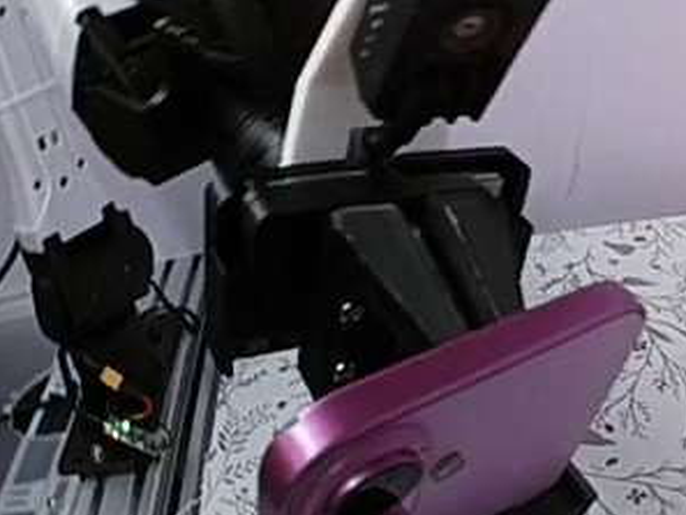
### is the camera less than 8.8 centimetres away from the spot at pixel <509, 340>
nope

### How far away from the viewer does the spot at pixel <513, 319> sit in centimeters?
11.3

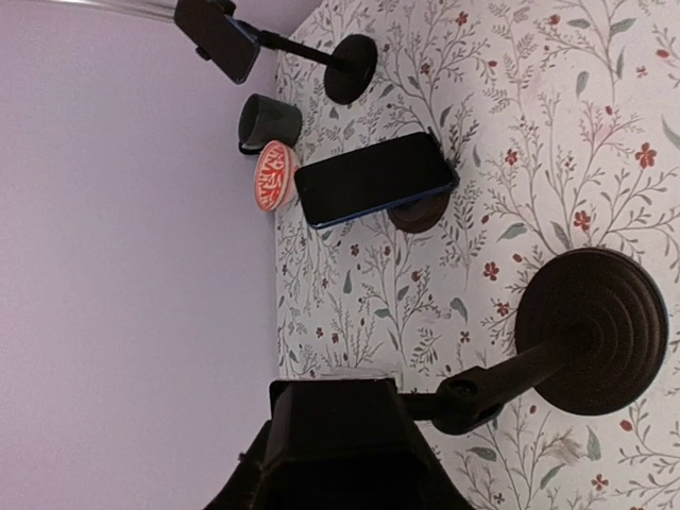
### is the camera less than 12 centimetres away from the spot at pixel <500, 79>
nope

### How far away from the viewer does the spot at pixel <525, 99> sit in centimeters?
27.8

